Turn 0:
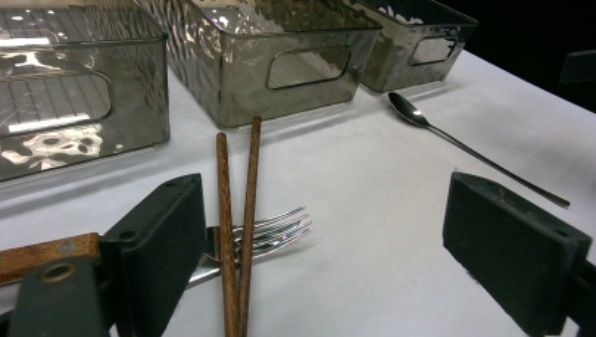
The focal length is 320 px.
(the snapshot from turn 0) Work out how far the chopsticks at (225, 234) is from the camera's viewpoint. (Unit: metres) 0.174 m
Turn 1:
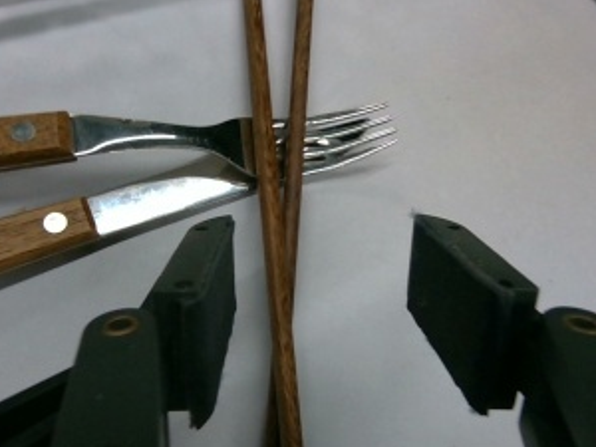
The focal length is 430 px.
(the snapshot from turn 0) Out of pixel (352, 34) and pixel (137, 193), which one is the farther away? pixel (352, 34)
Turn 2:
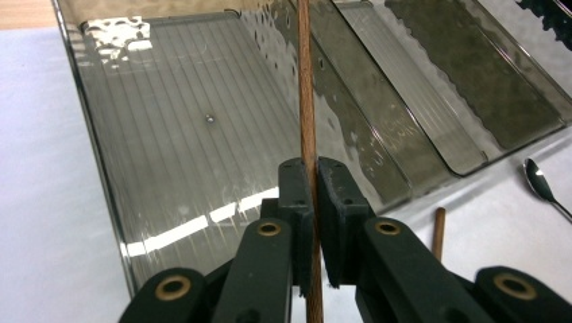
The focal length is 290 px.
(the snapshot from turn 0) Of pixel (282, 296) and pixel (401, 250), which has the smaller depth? pixel (282, 296)
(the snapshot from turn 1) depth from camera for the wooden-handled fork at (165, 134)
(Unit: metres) 0.126 m
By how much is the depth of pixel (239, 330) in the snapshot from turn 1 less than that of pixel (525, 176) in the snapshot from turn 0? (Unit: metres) 0.166 m
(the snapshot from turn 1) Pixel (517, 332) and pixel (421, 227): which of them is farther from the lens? pixel (421, 227)
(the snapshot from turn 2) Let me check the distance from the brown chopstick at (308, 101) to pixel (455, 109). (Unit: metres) 0.297 m
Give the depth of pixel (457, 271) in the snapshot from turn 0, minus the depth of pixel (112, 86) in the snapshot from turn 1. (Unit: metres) 0.053 m
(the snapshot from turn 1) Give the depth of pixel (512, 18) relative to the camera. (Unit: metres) 0.224 m
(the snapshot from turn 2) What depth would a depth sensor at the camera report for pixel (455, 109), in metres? 0.330 m
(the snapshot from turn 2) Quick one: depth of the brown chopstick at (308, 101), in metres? 0.101 m
